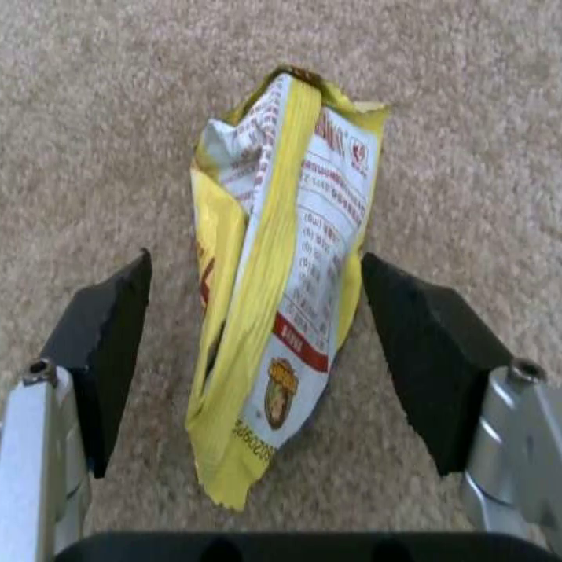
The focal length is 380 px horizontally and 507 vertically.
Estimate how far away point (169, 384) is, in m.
0.124
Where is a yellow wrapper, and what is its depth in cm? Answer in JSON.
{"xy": [276, 290], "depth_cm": 10.4}
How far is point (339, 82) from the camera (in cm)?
16.6
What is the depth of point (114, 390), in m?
0.093
